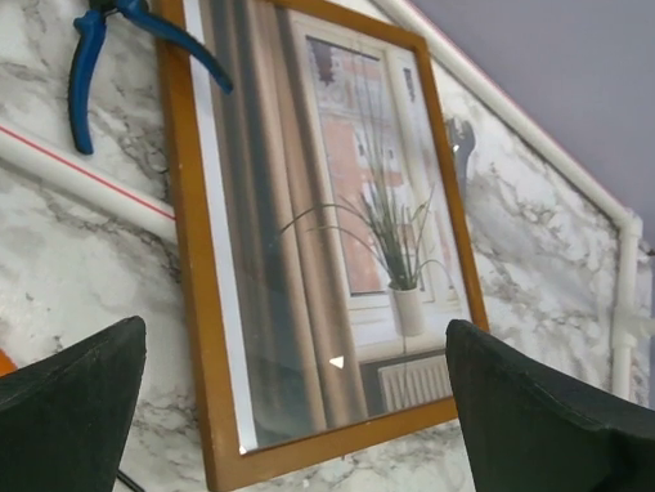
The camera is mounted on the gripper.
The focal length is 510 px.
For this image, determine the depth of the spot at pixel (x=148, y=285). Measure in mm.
386 mm

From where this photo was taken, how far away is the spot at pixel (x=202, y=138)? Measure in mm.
400 mm

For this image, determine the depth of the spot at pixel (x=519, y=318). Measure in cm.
65.8 cm

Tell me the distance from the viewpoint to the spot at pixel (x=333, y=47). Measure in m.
0.528 m

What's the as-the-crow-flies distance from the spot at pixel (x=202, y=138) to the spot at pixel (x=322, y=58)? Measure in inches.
7.0 in

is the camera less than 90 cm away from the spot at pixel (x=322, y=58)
yes

